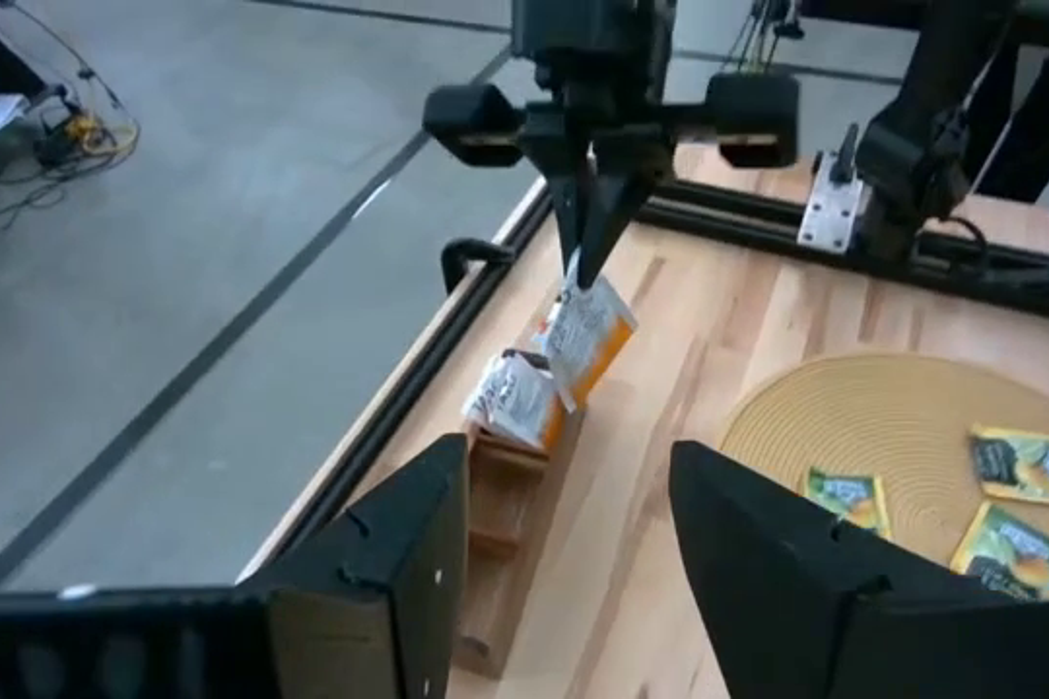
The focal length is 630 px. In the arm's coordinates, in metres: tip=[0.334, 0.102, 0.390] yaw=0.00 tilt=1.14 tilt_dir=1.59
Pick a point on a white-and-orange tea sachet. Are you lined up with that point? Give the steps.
White-and-orange tea sachet: pixel (585, 334)
Spot straight below the gripper: below the image
Error right in the image ≈ 0.021 m
Error up in the image ≈ 0.230 m
Image right, in the arm's axes = (cos(yaw), sin(yaw)) = (cos(0.00), sin(0.00)) = (1.000, 0.000)
Image up, in the arm's axes = (-sin(yaw), cos(yaw)) = (0.000, 1.000)
Move = error right · image right + error up · image up = 0.021 · (1.000, 0.000) + 0.230 · (0.000, 1.000) = (0.021, 0.230) m
New position = tip + move = (0.334, 0.102) + (0.021, 0.230) = (0.355, 0.332) m
Length of the move = √(0.021² + 0.230²) = 0.231 m
Lined up (within 0.02 m)? 0.231 ≥ 0.02, so no
